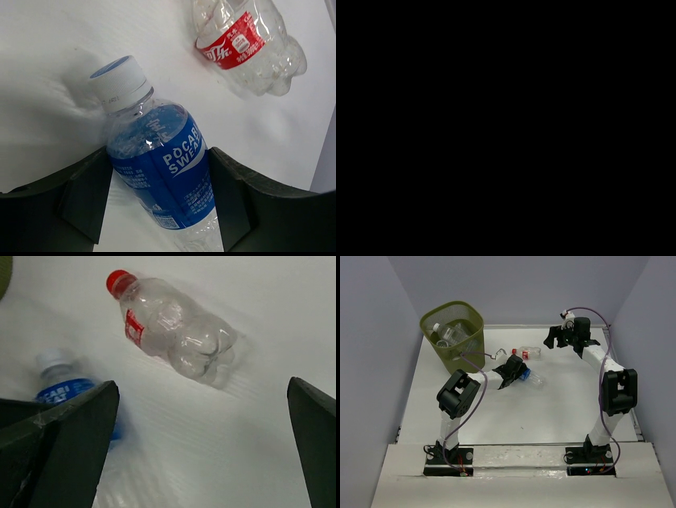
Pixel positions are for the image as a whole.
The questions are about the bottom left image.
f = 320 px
depth of the red-label bottle near (172, 330)
Tell me briefly. Maybe 0.268 metres.
If you measured the red-label bottle near (172, 330) with a tape, what would you get along its longest side? Tell me briefly. I'd guess 0.154 metres.
